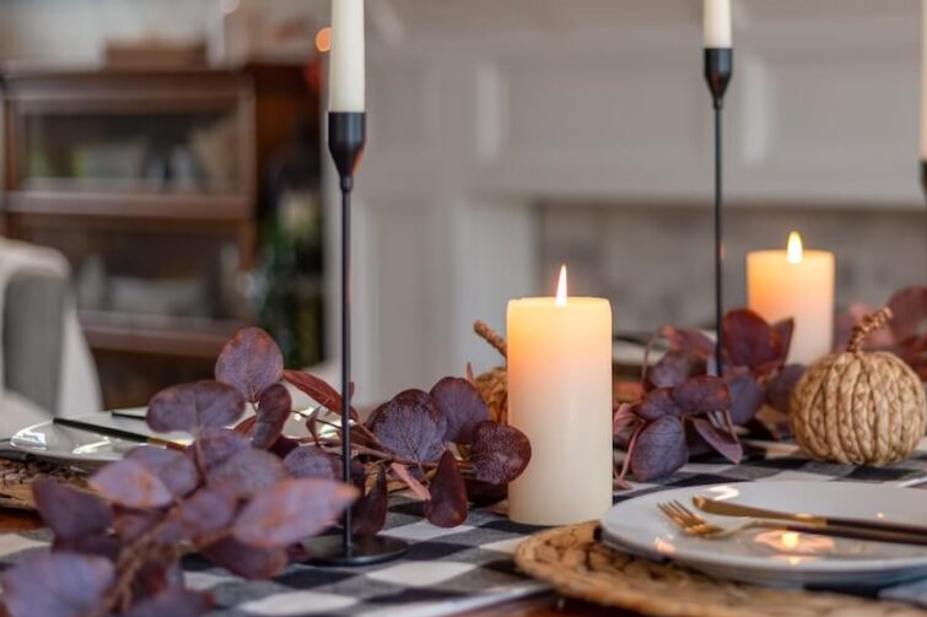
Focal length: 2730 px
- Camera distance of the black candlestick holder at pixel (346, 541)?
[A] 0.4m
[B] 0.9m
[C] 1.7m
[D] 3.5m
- [C] 1.7m
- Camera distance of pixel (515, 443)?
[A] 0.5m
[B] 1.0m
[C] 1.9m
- [C] 1.9m
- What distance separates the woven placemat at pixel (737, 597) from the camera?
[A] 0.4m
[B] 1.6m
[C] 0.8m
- [B] 1.6m
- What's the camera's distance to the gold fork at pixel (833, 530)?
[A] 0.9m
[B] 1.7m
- [B] 1.7m
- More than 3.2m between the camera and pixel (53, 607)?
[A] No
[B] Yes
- [A] No
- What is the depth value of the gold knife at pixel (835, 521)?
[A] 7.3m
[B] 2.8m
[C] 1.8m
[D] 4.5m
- [C] 1.8m
